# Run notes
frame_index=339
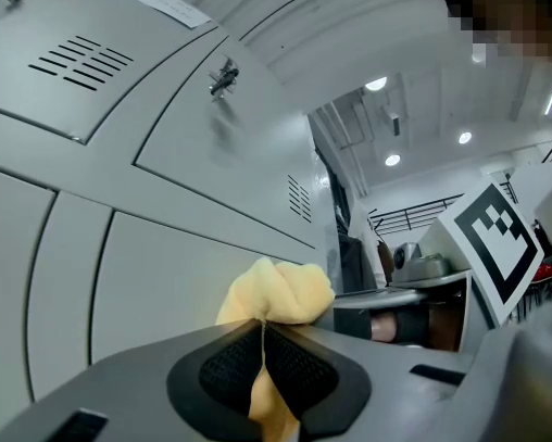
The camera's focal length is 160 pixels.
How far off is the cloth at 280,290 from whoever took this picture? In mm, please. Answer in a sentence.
The depth of the cloth at 280,290 is 100 millimetres.
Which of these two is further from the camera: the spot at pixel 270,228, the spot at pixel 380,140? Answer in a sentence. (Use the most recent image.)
From the camera's viewpoint, the farther of the spot at pixel 270,228 and the spot at pixel 380,140 is the spot at pixel 380,140.
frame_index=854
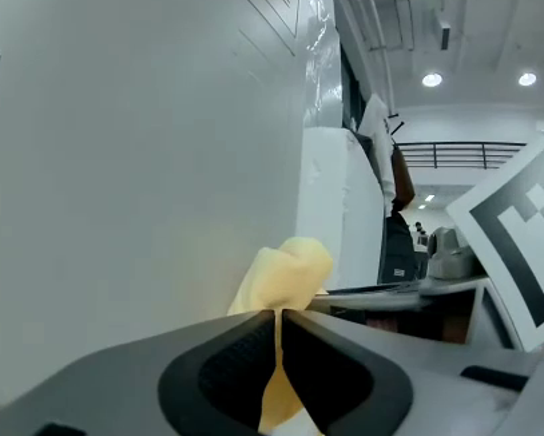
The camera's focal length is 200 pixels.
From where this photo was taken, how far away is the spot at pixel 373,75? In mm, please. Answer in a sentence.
The z-distance from the camera to the spot at pixel 373,75 is 3866 millimetres.
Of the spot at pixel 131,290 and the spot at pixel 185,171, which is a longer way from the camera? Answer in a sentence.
Of the spot at pixel 131,290 and the spot at pixel 185,171, the more remote from the camera is the spot at pixel 185,171.
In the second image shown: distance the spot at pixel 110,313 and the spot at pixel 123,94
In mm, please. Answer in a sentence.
distance from the spot at pixel 110,313 to the spot at pixel 123,94 is roughly 105 millimetres
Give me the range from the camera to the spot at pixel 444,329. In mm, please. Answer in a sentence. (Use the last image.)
The estimated depth of the spot at pixel 444,329 from the camera is 70 millimetres.
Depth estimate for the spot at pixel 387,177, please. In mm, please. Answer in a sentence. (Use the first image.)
The spot at pixel 387,177 lies at roughly 5205 millimetres from the camera.
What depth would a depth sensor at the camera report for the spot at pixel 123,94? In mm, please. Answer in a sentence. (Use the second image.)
The spot at pixel 123,94 appears at a camera distance of 74 millimetres.
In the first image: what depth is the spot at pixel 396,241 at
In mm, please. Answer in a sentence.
Looking through the camera, the spot at pixel 396,241 is about 4846 millimetres away.
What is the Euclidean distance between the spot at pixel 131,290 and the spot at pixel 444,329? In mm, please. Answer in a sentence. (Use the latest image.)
The vector from the spot at pixel 131,290 to the spot at pixel 444,329 has a length of 153 millimetres.
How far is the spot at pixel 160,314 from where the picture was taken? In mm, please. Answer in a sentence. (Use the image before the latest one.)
The spot at pixel 160,314 has a depth from the camera of 67 millimetres.
